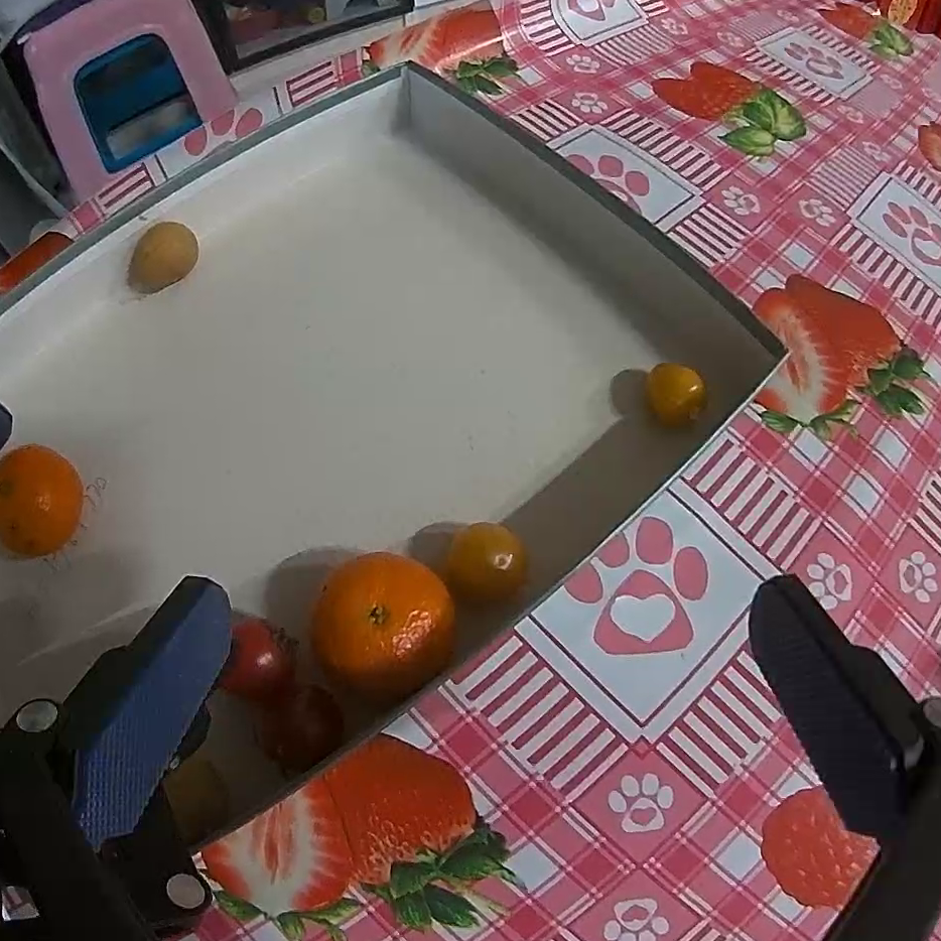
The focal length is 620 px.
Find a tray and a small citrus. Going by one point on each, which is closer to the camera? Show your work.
Tray: pixel (584, 176), depth ≈ 21.7 cm
Small citrus: pixel (673, 392), depth ≈ 19.5 cm
Comparison: 19.5 < 21.7
Closer: small citrus
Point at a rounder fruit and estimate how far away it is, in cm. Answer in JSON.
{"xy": [164, 257], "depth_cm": 22.0}
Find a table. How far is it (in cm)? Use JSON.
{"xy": [857, 283], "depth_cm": 24.3}
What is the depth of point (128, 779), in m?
0.064
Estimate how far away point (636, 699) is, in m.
0.165
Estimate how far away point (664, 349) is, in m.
0.219
